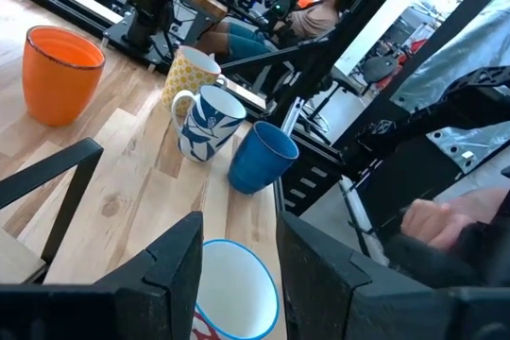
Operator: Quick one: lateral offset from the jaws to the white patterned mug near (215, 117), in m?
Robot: left by 0.013 metres
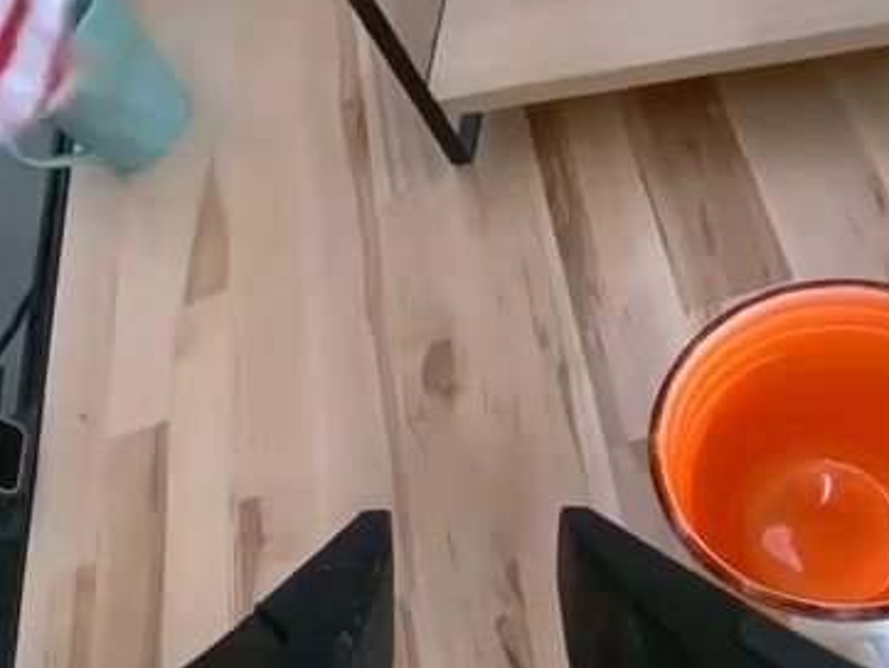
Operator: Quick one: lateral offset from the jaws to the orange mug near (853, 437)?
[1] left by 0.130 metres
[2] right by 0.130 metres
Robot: 2
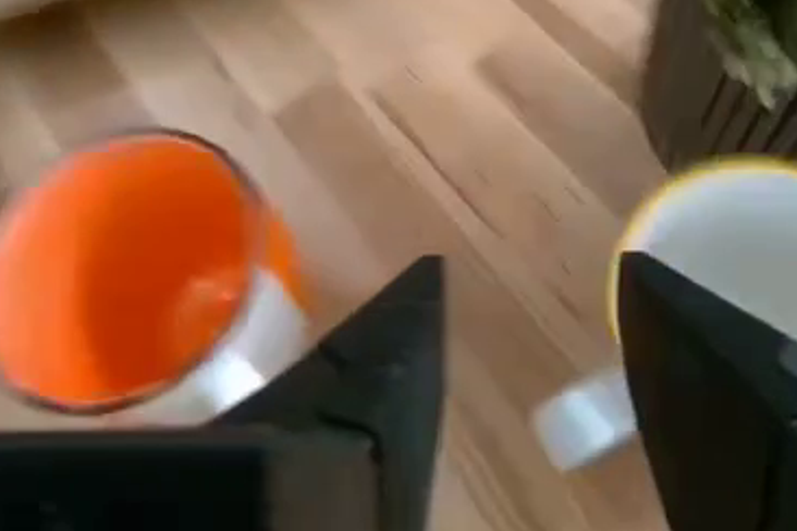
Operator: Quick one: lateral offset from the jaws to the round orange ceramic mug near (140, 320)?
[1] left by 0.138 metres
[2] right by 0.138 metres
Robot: 1
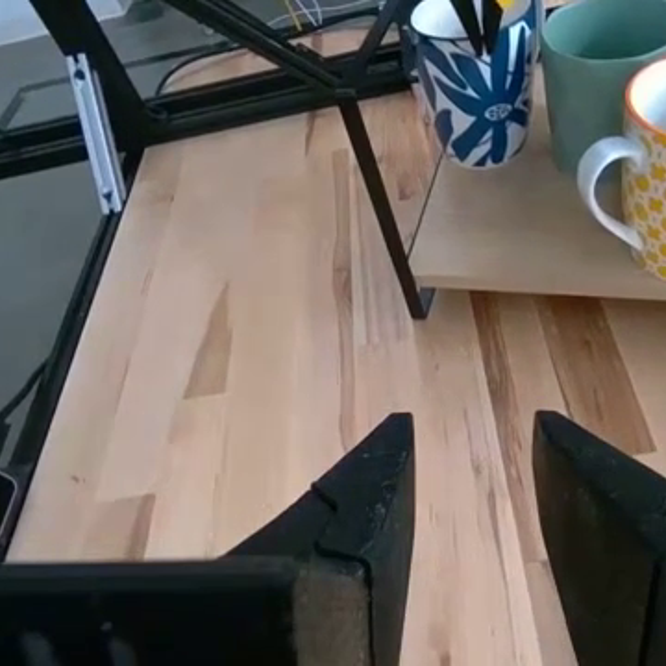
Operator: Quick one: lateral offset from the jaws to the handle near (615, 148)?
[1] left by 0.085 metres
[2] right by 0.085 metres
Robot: 2
